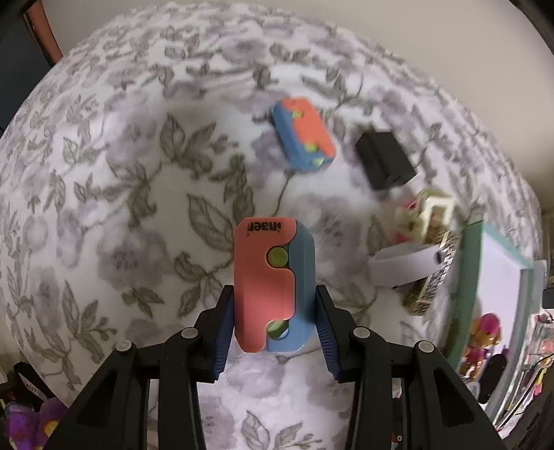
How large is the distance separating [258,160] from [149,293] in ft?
0.465

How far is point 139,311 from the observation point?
14.3 cm

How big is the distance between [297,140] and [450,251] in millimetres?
158

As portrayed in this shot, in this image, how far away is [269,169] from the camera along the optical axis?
185mm

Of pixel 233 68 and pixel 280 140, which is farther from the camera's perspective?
pixel 233 68

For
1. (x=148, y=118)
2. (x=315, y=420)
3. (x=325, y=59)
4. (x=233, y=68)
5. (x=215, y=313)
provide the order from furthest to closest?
(x=325, y=59) → (x=233, y=68) → (x=148, y=118) → (x=315, y=420) → (x=215, y=313)

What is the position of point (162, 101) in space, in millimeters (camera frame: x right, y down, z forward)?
(-123, -137, 193)

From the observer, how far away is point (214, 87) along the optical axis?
8.02 inches

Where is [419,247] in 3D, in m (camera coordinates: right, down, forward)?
(0.105, 0.015, 0.140)

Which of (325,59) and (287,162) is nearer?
(287,162)

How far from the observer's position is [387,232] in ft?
0.603

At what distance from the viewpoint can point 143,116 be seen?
182 mm

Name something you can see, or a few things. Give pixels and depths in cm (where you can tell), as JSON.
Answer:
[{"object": "teal-rimmed tray", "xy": [465, 275]}, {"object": "black block", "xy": [385, 161], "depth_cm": 16.9}, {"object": "floral cloth", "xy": [128, 203], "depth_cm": 16.3}, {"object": "coral-and-blue case", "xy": [274, 286], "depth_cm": 10.3}]

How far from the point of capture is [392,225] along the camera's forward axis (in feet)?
0.611

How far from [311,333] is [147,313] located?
0.126 metres

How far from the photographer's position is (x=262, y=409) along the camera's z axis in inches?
5.31

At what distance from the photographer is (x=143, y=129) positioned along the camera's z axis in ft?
0.591

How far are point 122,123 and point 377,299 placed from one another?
0.304m
